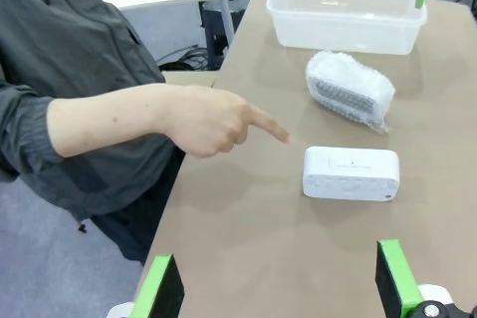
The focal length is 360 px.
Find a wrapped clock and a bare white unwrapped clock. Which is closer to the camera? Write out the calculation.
Wrapped clock: at (351, 88), depth ≈ 57.2 cm
Bare white unwrapped clock: at (351, 174), depth ≈ 47.9 cm
Compare the depths: 47.9 < 57.2
Closer: bare white unwrapped clock
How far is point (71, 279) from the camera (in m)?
1.42
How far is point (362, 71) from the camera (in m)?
0.58
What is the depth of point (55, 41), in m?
0.43
